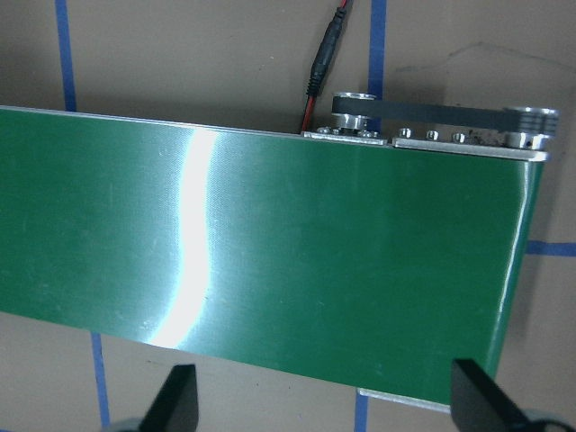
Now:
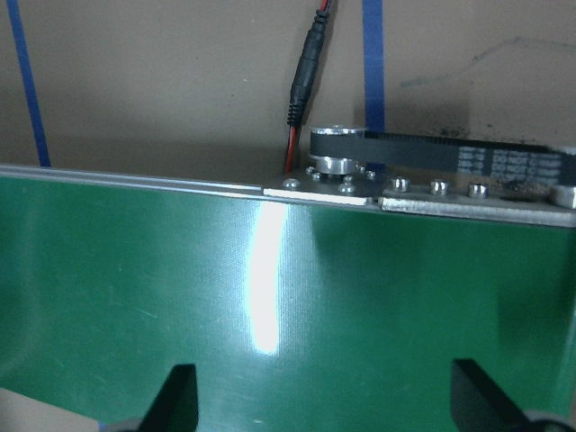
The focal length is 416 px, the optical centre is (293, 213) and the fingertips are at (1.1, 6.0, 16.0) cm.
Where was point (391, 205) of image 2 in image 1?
[402, 143]
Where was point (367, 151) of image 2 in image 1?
[381, 110]
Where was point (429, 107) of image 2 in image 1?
[416, 88]
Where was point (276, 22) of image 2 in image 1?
[303, 14]
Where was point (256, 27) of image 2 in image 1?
[284, 16]
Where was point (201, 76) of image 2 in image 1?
[233, 51]
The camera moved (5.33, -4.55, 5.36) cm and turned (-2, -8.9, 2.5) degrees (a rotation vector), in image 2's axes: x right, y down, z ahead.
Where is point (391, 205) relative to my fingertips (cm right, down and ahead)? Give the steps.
In image 1: (402, 143)
Lens distortion: small
Corrected for the turn = (402, 143) rotated by (2, 8.9, -2.5) degrees = (472, 117)
Disparity in y = 117 − 205 = -88 px
Pixels from centre = 117 − 213 = -96 px
Depth = (focal length × move down − pixels from centre × move ahead) / disparity = (416 × (-4.55) − (-96) × 5.36) / (-88) = (-1892.8 − (-514.56)) / (-88) = -1378.24 / (-88) = 15.7 cm
Right of the camera = (x − centre x) × depth / focal length = (391 − 293) × 15.7 / 416 = 3.7 cm
Down from the camera = (y − centre y) × depth / focal length = (205 − 213) × 15.7 / 416 = -0.3 cm
Offset = (right, down, depth) − fingertips = (3.7, -0.3, 15.7) − (1.1, 6.0, 16.0) = (2.6, -6.3, -0.3) cm
If I closed now, would that point be between the fingertips? no
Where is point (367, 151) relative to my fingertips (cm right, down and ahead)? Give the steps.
In image 1: (381, 110)
Lens distortion: small
Corrected for the turn = (381, 110) rotated by (2, 8.9, -2.5) degrees = (447, 84)
Disparity in x = 447 − 367 = 80 px
Pixels from centre = 447 − 293 = 154 px
Depth = (focal length × move right − pixels from centre × move ahead) / disparity = (416 × 5.33 − 154 × 5.36) / 80 = (2217.28 − 825.44) / 80 = 1391.84 / 80 = 17.4 cm
Right of the camera = (x − centre x) × depth / focal length = (367 − 293) × 17.4 / 416 = 3.1 cm
Down from the camera = (y − centre y) × depth / focal length = (151 − 213) × 17.4 / 416 = -2.6 cm
Offset = (right, down, depth) − fingertips = (3.1, -2.6, 17.4) − (1.1, 6.0, 16.0) = (2.0, -8.6, 1.4) cm
If I closed now, would that point be between the fingertips? no
